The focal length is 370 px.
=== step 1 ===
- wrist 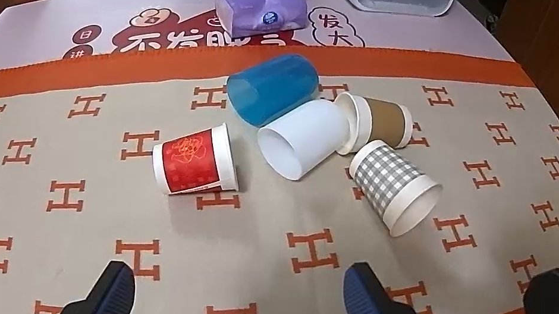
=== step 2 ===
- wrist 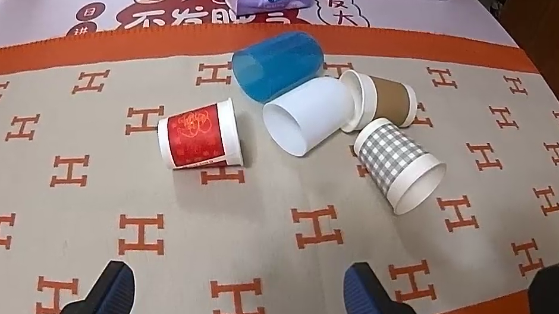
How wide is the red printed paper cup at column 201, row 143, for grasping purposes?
8.1 cm.

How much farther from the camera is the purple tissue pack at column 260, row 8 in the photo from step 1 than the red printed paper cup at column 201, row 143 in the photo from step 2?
21.1 cm.

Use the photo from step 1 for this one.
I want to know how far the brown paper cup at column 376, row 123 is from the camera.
39.7 cm.

